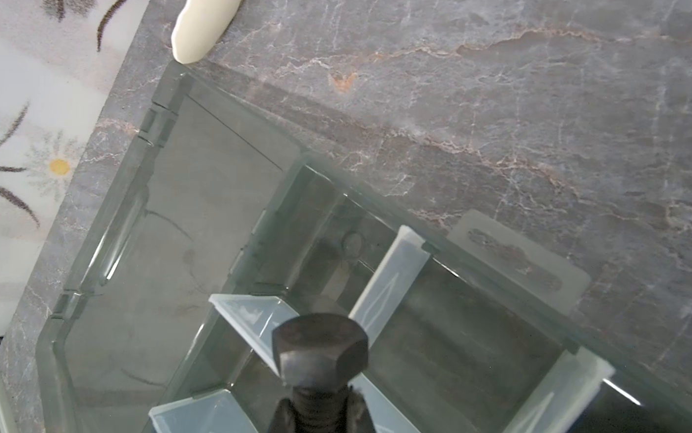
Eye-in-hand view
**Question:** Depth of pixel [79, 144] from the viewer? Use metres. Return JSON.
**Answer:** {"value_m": 0.386}

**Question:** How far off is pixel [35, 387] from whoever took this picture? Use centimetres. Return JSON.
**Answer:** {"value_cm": 32.0}

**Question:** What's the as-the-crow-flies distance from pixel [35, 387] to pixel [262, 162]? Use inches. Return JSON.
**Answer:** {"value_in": 13.7}

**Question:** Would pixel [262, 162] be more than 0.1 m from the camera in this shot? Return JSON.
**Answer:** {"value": true}

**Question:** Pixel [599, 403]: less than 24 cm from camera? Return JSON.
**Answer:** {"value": true}

